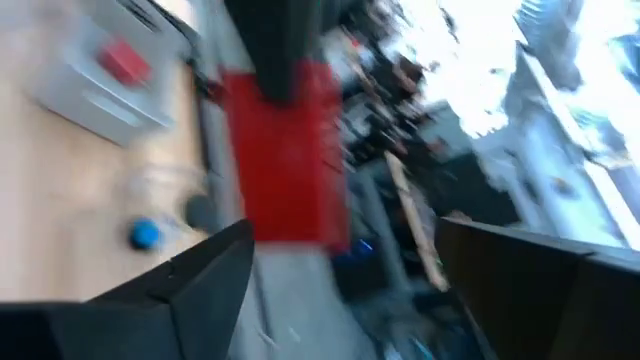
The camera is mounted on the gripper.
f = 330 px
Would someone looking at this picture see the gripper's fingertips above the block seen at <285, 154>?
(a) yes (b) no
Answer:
(b) no
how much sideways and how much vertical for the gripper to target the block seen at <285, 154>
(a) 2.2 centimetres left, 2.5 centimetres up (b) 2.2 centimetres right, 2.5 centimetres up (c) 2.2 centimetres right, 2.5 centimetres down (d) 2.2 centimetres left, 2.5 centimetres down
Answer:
(a) 2.2 centimetres left, 2.5 centimetres up
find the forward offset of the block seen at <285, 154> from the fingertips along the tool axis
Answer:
0.8 centimetres
